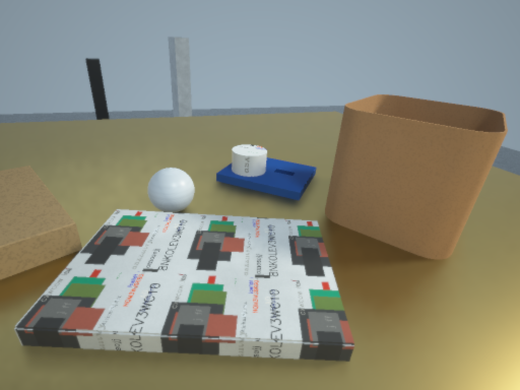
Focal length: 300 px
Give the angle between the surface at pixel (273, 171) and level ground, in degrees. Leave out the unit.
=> 3
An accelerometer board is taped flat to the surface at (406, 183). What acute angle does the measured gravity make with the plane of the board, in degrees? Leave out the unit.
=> 0
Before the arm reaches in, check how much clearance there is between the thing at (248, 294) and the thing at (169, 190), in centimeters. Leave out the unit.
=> 0.8
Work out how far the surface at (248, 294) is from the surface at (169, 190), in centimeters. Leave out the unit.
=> 12.6
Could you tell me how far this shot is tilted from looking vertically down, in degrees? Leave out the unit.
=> 63
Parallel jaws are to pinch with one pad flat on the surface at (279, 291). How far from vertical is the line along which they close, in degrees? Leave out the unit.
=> 0
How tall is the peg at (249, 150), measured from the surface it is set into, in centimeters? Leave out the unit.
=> 2.6
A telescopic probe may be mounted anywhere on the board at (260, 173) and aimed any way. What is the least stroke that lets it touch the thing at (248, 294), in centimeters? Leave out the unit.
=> 6.3
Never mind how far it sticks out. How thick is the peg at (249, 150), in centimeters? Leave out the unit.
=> 4.2
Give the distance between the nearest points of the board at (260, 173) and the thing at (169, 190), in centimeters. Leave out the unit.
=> 5.9
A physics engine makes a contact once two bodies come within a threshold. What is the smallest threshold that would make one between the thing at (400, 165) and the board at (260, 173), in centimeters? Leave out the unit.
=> 3.1
